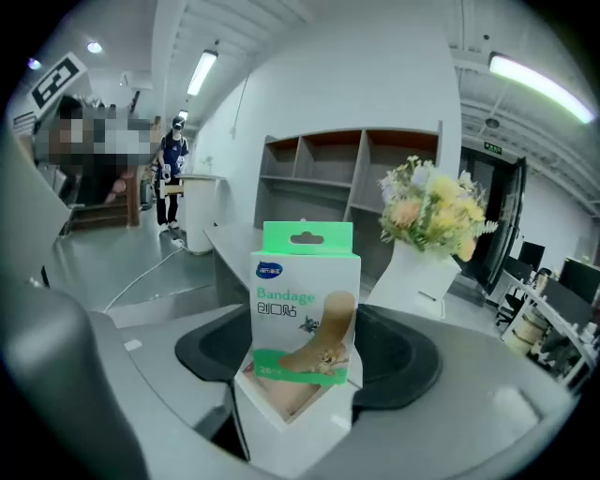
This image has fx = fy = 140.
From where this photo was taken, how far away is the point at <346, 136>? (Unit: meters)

~0.477 meters

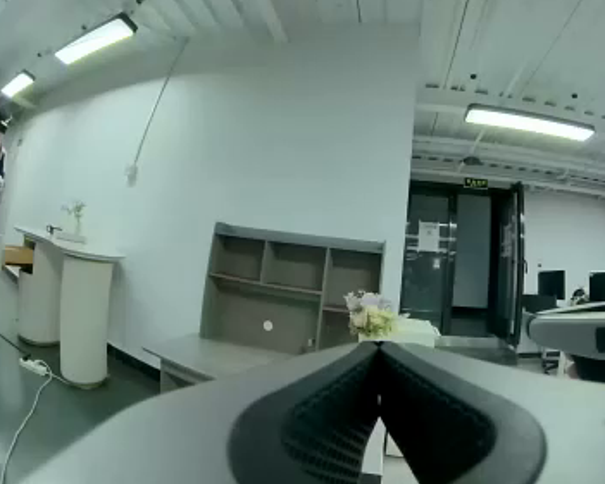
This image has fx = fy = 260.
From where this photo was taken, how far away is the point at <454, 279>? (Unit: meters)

~3.322 meters

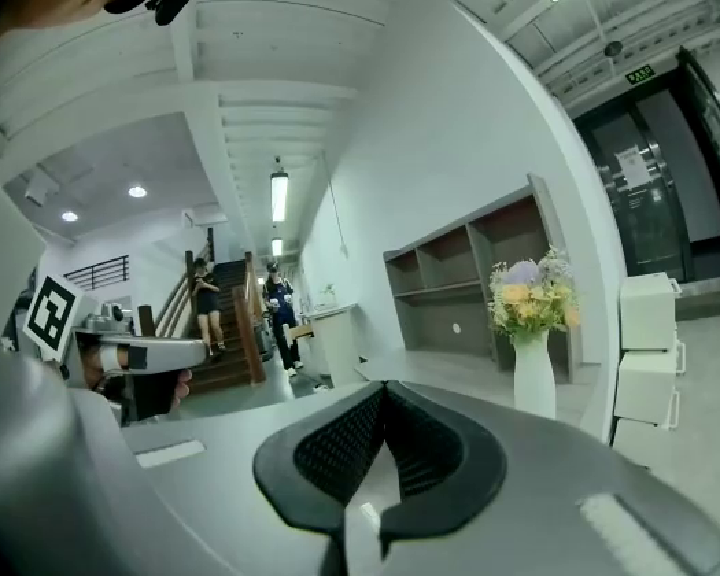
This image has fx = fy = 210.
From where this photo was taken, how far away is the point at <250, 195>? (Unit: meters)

~2.707 meters

